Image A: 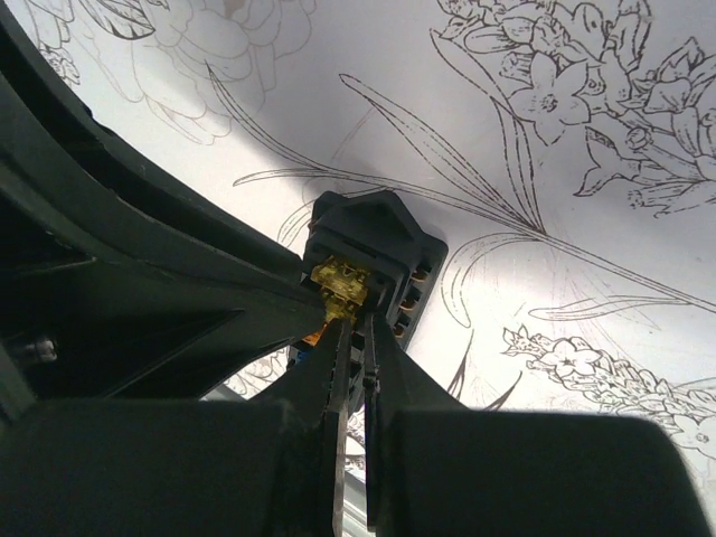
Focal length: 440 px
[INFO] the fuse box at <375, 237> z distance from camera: 15.2 cm
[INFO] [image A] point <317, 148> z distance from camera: 16.1 cm
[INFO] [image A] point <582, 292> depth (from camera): 14.6 cm
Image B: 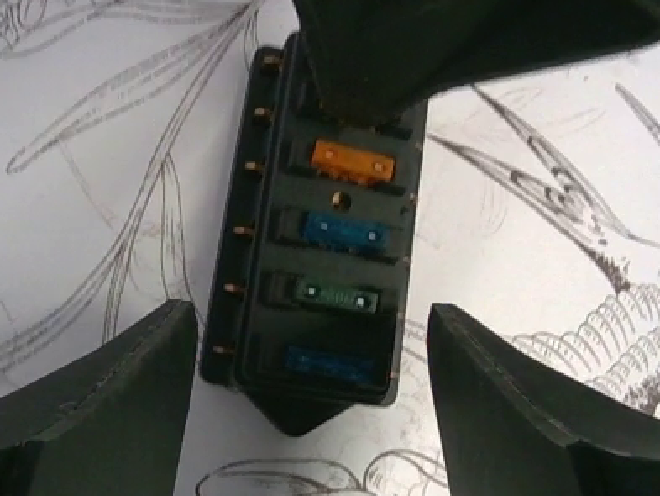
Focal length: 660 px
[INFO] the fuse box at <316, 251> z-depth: 15.4 cm
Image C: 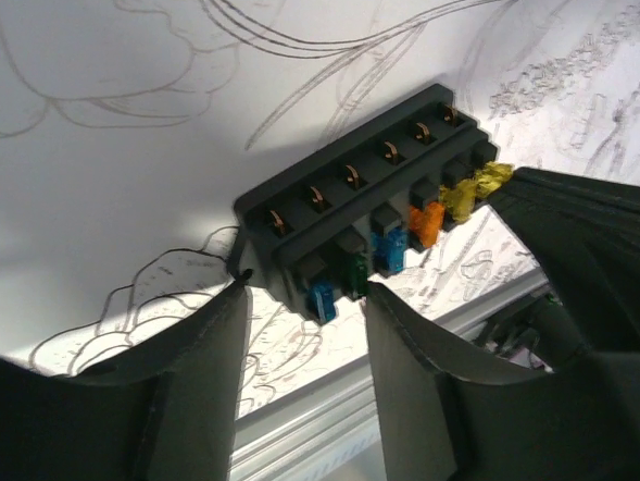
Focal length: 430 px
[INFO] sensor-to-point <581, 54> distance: 22.3 cm
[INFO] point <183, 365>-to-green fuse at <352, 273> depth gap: 6.0 cm
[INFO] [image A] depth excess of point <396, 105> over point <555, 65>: 2.5 cm
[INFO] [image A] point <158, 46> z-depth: 16.7 cm
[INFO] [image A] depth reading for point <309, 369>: 9.3 cm
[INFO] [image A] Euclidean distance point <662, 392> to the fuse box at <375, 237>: 11.5 cm
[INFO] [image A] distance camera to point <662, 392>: 15.3 cm
